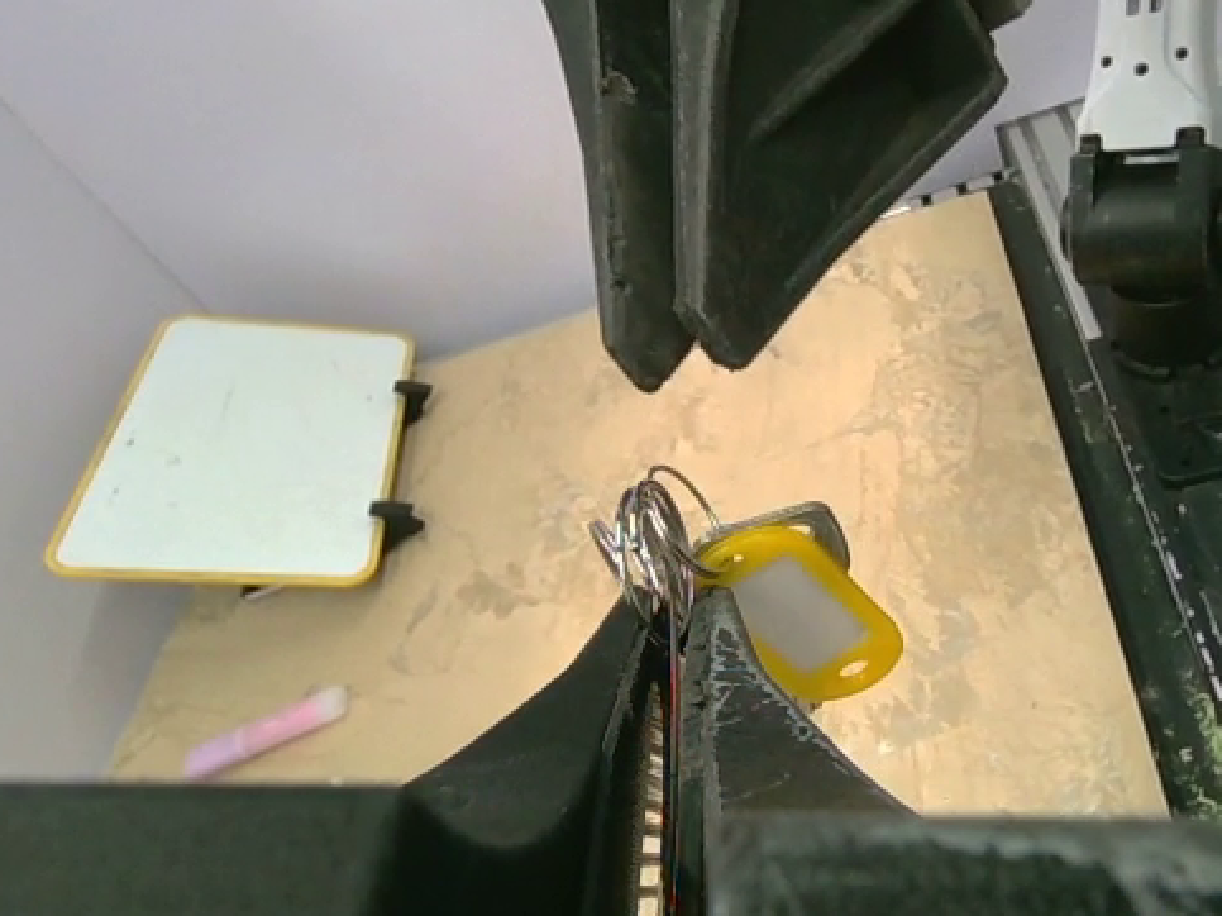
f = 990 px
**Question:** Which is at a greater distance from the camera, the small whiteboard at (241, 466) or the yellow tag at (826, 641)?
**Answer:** The small whiteboard, I'd say.

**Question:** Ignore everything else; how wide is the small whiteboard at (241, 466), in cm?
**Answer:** About 21.1 cm across.

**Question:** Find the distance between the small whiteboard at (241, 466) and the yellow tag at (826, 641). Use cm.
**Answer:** I get 70.0 cm.

